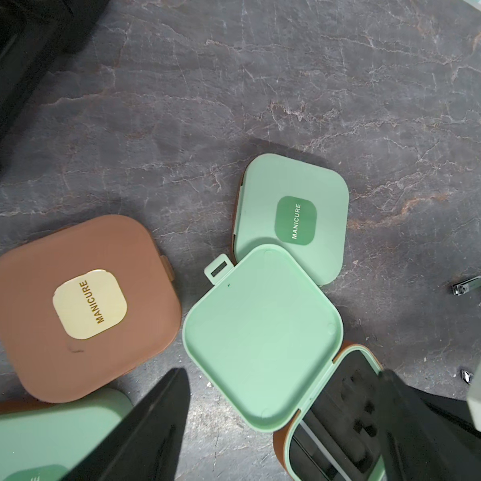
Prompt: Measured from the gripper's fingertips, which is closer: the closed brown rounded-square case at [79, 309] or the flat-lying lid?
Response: The flat-lying lid.

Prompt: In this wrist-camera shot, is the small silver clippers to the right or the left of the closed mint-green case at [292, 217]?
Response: Right.

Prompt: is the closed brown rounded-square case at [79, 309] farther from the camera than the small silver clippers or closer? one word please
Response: Closer.

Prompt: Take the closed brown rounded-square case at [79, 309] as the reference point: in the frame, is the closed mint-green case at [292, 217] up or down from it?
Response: Up.

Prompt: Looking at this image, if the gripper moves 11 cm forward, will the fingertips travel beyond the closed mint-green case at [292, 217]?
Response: Nope.

